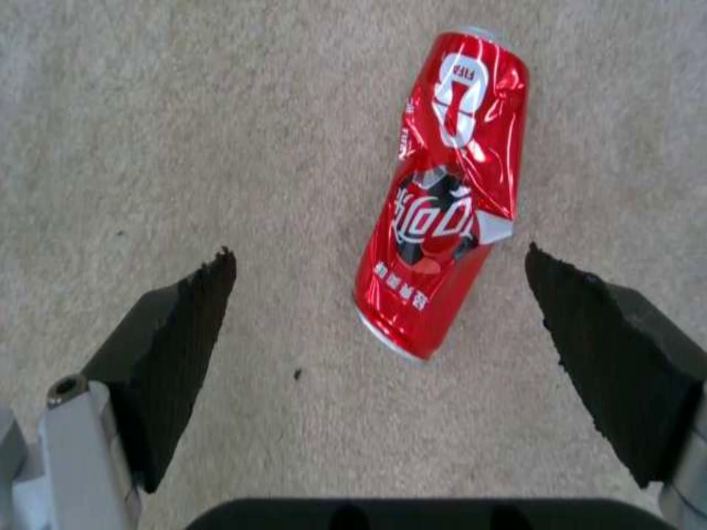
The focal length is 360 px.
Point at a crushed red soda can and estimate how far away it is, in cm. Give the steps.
Position in the image: (450, 203)
Edge pixels: (393, 178), (515, 213)
Span in the image = sqrt((515 - 393)**2 + (213 - 178)**2) = 127 px
Real span ~ 6.4 cm
Distance = focal length * real span / span in the image = 360 * 6.4 / 127 = 18.1 cm
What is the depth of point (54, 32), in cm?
28.8
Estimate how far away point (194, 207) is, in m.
0.251
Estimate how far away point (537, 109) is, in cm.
21.6
